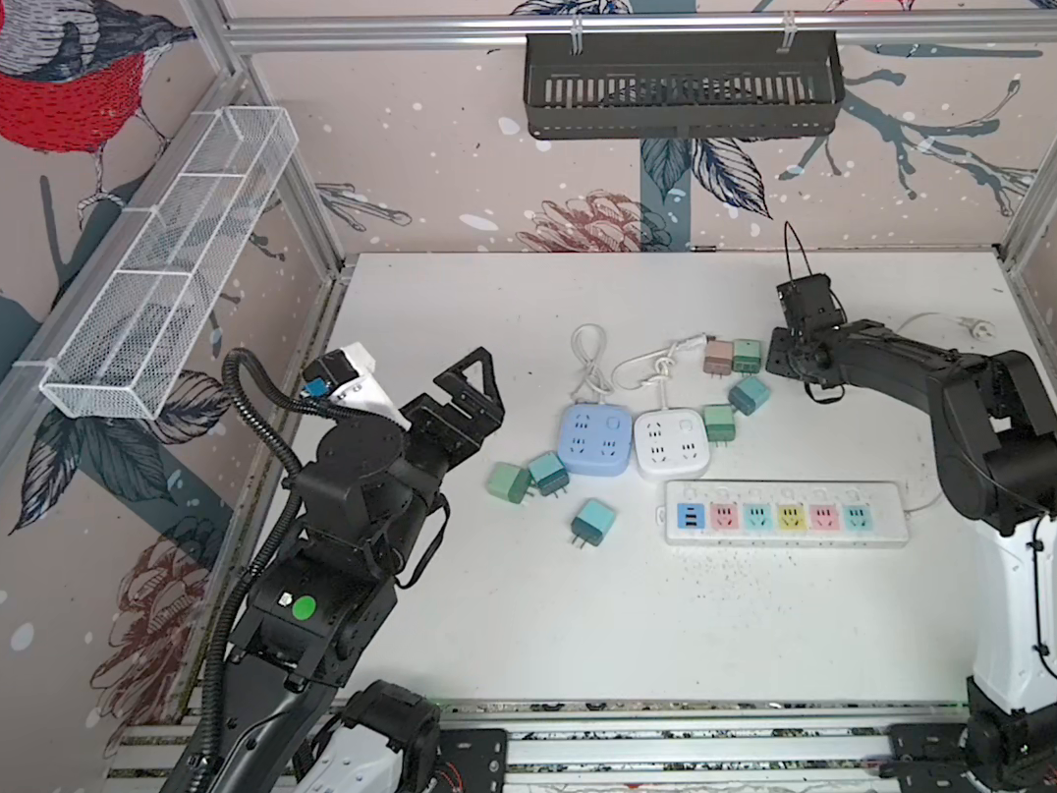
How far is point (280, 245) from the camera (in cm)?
113.3
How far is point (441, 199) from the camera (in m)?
1.188
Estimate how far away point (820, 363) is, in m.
0.816
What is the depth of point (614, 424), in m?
0.984
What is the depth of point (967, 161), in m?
1.141
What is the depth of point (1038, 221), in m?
1.195
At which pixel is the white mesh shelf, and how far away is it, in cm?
(172, 260), 80.4 cm
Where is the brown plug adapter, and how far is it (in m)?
(719, 355), 1.077 m
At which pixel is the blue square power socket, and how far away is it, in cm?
(595, 439), 97.0 cm
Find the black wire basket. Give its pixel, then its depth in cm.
(575, 86), 95.4 cm
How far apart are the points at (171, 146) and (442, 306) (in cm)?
43.2
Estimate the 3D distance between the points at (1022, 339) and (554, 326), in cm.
73.6
